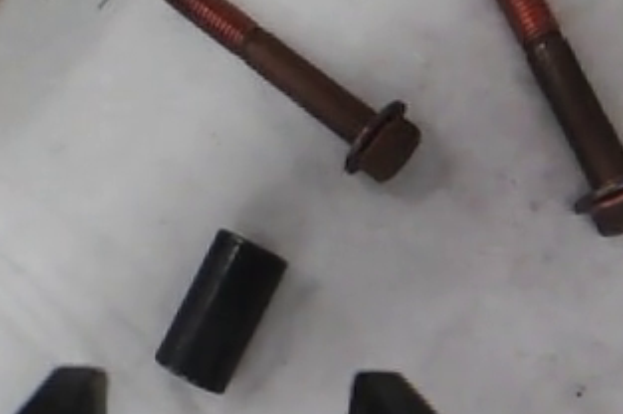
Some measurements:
width across the sleeve (inches): 0.7
the sleeve major axis length (inches): 1.3
camera-to-sleeve distance (inches): 8.5
